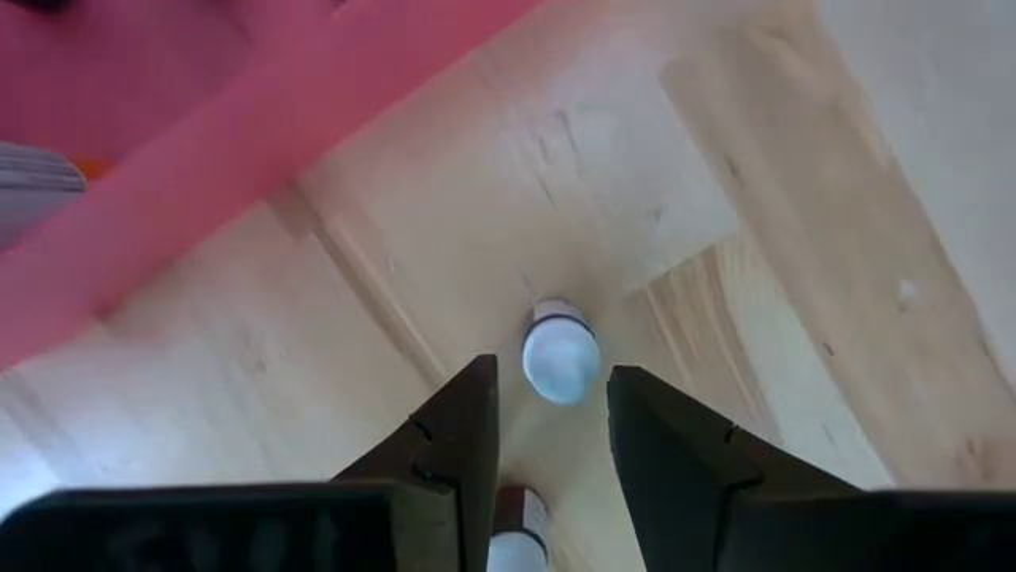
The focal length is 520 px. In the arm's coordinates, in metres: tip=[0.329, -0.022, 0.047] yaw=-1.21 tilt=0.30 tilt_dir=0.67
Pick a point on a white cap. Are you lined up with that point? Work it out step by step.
White cap: at (559, 348)
Spot straight below the gripper: (559, 380)
Gap right in the image ≈ -0.001 m
Gap up in the image ≈ 0.007 m
Image right, in the arm's axes = (cos(yaw), sin(yaw)) = (cos(-1.21), sin(-1.21)) = (0.353, -0.936)
Image up, in the arm's axes = (-sin(yaw), cos(yaw)) = (0.936, 0.353)
Move = gap right · image right + gap up · image up = -0.001 · (0.353, -0.936) + 0.007 · (0.936, 0.353) = (0.006, 0.003) m
Goal = tip + move = (0.329, -0.022) + (0.006, 0.003) = (0.335, -0.019) m
Distance to move = √(0.006² + 0.003²) = 0.007 m
Lined up (within 0.02 m)? 0.007 < 0.02, so yes
